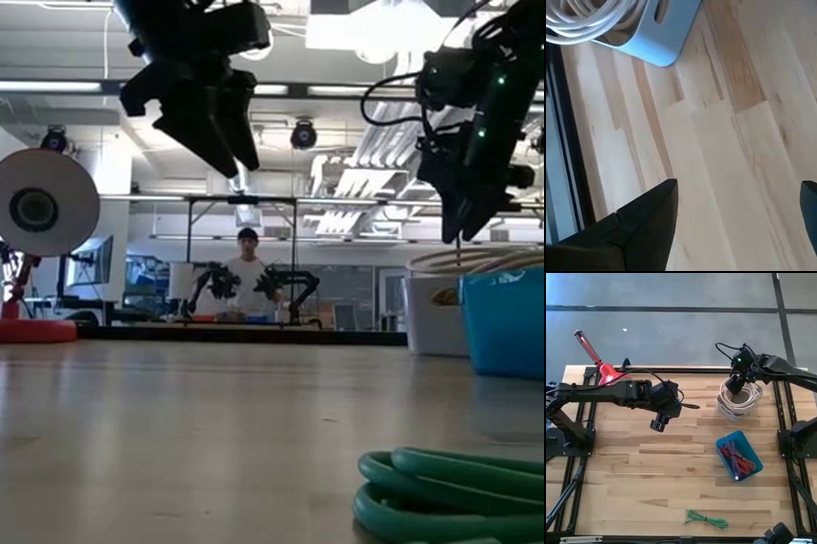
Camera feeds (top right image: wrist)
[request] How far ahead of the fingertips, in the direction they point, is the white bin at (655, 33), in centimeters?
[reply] Approx. 20.6 centimeters.
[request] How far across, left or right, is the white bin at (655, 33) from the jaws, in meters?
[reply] 0.077 meters to the left.
